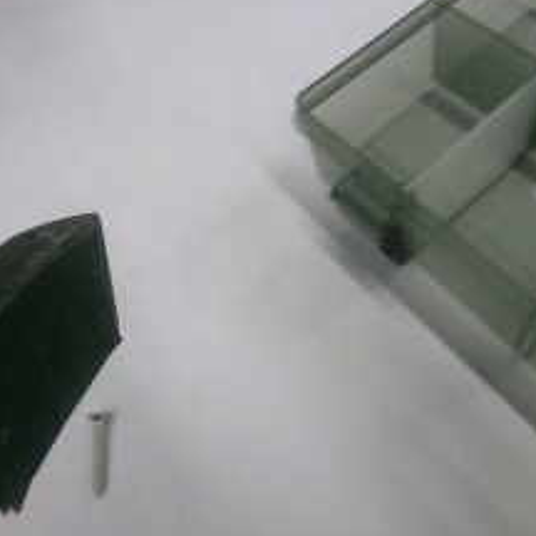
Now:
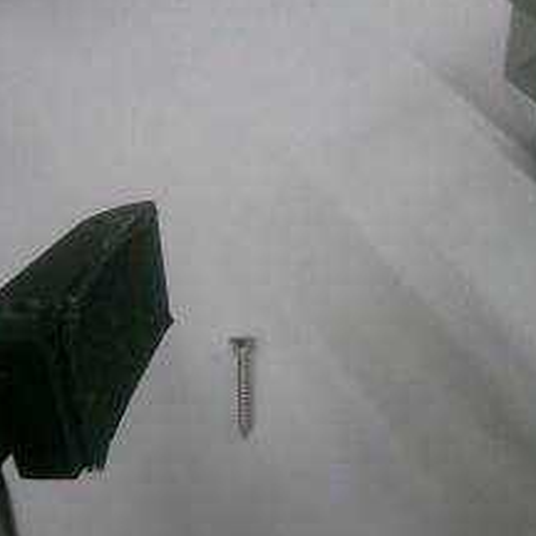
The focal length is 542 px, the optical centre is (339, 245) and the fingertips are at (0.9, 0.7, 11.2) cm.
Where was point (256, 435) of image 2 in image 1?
[109, 496]
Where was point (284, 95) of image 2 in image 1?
[144, 197]
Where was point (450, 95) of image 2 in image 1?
[279, 195]
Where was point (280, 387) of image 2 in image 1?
[132, 453]
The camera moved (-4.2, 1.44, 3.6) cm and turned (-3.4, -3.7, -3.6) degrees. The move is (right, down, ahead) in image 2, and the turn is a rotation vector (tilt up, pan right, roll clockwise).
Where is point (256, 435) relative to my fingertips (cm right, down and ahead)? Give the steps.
Match in image 1: (109, 496)
Lens distortion: small
Corrected for the turn = (109, 496) rotated by (3.4, 3.7, 3.6) degrees = (141, 439)
Shift in x = 141 − 256 = -115 px
Pixels from centre = 141 − 339 = -198 px
Depth = (focal length × move right − pixels from centre × move ahead) / shift = (542 × (-4.2) − (-198) × 3.6) / (-115) = (-2276.4 − (-712.8)) / (-115) = -1563.6 / (-115) = 13.6 cm
Right of the camera = (x − centre x) × depth / focal length = (256 − 339) × 13.6 / 542 = -2.1 cm
Down from the camera = (y − centre y) × depth / focal length = (435 − 245) × 13.6 / 542 = 4.8 cm
Offset = (right, down, depth) − fingertips = (-2.1, 4.8, 13.6) − (0.9, 0.7, 11.2) = (-3.0, 4.1, 2.4) cm
If I closed now, would that point be between the fingertips? no
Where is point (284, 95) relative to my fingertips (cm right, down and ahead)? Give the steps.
Match in image 1: (144, 197)
Lens distortion: small
Corrected for the turn = (144, 197) rotated by (3.4, 3.7, 3.6) degrees = (186, 155)
Shift in x = 186 − 284 = -98 px
Pixels from centre = 186 − 339 = -153 px
Depth = (focal length × move right − pixels from centre × move ahead) / shift = (542 × (-4.2) − (-153) × 3.6) / (-98) = (-2276.4 − (-550.8)) / (-98) = -1725.6 / (-98) = 17.6 cm
Right of the camera = (x − centre x) × depth / focal length = (284 − 339) × 17.6 / 542 = -1.8 cm
Down from the camera = (y − centre y) × depth / focal length = (95 − 245) × 17.6 / 542 = -4.9 cm
Offset = (right, down, depth) − fingertips = (-1.8, -4.9, 17.6) − (0.9, 0.7, 11.2) = (-2.7, -5.6, 6.4) cm
If I closed now, would that point be between the fingertips? no
